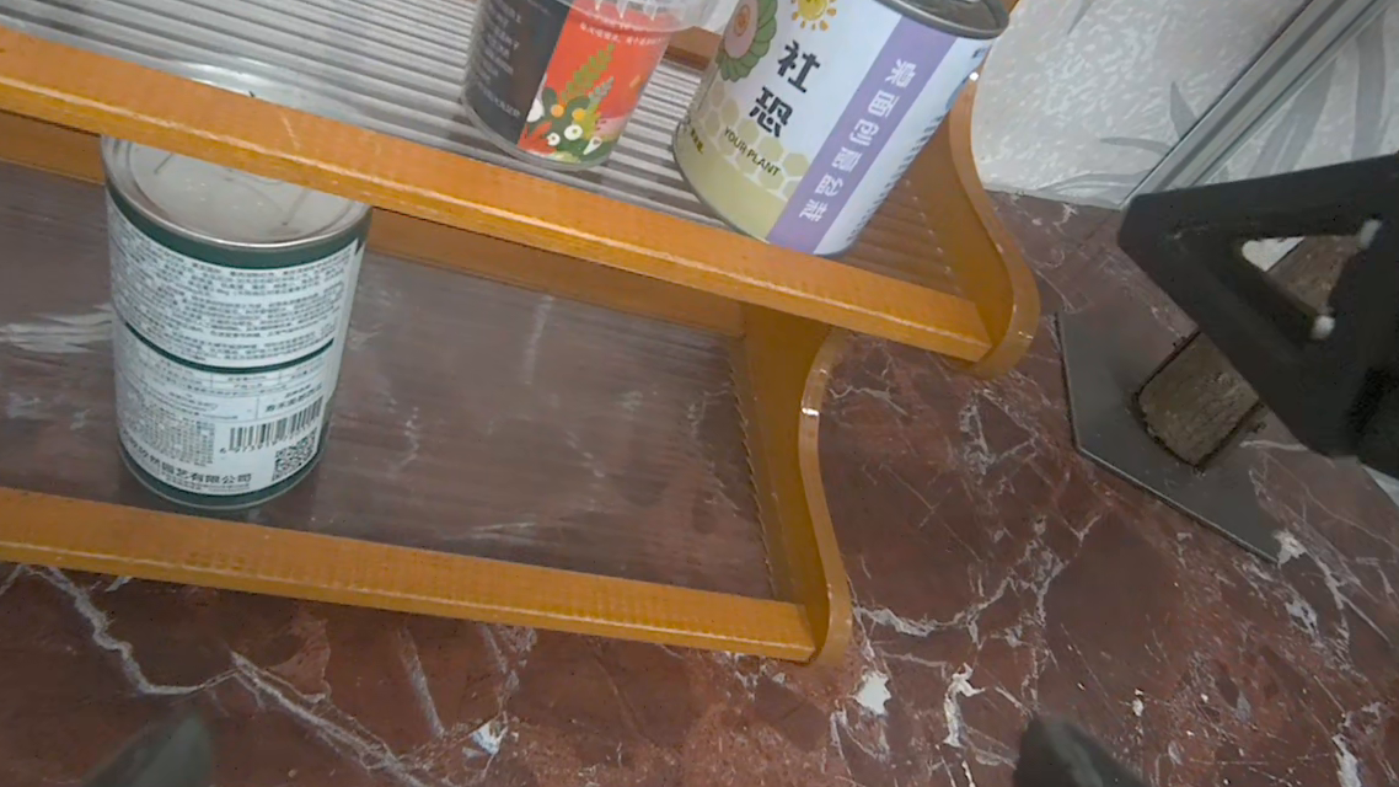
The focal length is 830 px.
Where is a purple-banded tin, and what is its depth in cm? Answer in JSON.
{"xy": [867, 21], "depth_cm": 22.4}
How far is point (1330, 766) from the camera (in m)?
0.430
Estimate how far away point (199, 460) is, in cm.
27.2
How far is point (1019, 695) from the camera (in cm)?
38.6
